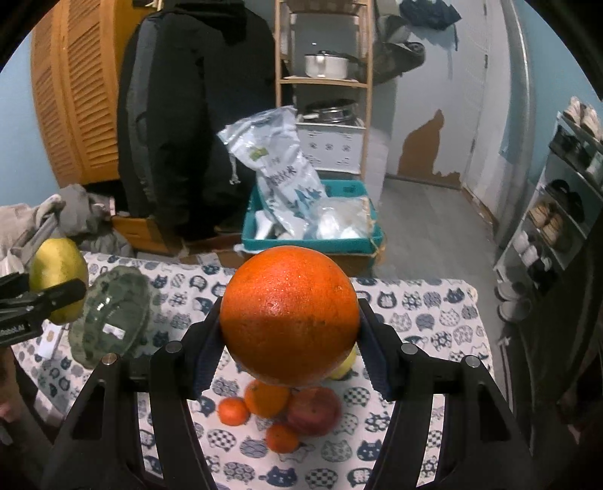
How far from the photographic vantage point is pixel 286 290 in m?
0.088

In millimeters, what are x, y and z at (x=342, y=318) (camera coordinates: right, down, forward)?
(20, 30, 88)

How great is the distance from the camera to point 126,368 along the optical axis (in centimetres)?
6.1

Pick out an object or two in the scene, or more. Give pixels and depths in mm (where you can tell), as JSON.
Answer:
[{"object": "pear", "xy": [58, 277]}, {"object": "red apple", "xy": [315, 411], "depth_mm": 228}, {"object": "yellow fruit", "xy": [345, 368]}]

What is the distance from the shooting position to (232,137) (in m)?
0.496

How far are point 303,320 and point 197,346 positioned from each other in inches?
1.62

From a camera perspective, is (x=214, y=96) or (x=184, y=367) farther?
(x=214, y=96)

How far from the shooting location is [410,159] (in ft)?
4.710

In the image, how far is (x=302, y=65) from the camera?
2.514ft

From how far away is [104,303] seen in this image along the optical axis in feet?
1.316

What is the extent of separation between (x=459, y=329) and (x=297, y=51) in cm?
108.0

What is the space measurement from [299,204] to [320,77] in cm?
44.0

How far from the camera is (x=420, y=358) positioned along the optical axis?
0.064 meters

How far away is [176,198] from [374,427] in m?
0.713

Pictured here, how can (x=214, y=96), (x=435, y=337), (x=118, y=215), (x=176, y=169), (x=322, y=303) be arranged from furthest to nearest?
(x=118, y=215) → (x=176, y=169) → (x=214, y=96) → (x=435, y=337) → (x=322, y=303)

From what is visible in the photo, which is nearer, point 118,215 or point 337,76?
point 337,76

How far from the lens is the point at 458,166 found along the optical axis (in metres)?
1.367

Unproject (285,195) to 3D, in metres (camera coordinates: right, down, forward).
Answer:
(-0.016, -0.124, 0.583)
